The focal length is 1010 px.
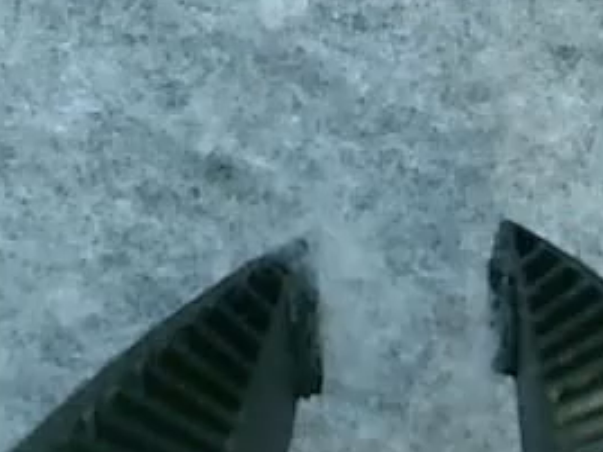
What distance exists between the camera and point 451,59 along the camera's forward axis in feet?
0.423

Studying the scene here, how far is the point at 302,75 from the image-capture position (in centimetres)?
13.1

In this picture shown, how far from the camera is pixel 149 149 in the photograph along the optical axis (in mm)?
134

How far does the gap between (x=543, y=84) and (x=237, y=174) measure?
0.041m

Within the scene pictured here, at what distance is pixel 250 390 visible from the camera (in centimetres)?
10.5

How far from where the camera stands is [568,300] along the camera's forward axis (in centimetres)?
10.5

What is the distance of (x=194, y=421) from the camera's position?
10.2 centimetres

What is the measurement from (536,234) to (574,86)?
0.020 m

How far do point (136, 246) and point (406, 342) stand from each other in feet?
0.122

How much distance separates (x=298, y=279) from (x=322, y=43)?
31 millimetres

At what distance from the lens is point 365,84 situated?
0.427 feet

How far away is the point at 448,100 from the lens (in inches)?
5.08

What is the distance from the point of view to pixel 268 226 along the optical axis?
133 mm

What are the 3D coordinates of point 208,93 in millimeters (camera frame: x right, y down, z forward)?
(-12, -17, 133)

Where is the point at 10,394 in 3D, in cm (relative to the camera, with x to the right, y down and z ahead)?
(-3.7, 2.1, 13.8)

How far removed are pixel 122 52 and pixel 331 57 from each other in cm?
2.8

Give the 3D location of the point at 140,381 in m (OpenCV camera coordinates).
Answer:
(-0.016, 0.015, 0.104)

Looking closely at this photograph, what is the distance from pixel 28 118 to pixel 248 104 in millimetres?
29
